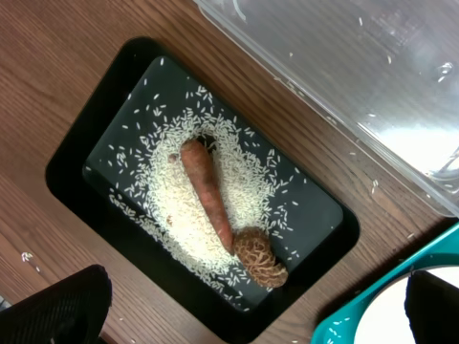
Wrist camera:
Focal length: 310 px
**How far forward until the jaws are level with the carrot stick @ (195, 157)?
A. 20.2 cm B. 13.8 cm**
A

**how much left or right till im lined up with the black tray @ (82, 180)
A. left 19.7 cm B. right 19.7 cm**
A

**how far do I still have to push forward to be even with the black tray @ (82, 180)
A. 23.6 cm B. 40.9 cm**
A

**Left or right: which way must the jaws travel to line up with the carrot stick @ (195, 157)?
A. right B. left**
B

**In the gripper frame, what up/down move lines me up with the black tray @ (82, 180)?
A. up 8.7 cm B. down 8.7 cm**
B

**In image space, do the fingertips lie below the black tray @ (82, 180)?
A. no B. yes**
B

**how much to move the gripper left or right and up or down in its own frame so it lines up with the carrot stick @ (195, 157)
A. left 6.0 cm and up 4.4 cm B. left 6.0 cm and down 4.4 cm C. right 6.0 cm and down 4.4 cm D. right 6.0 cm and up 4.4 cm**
B

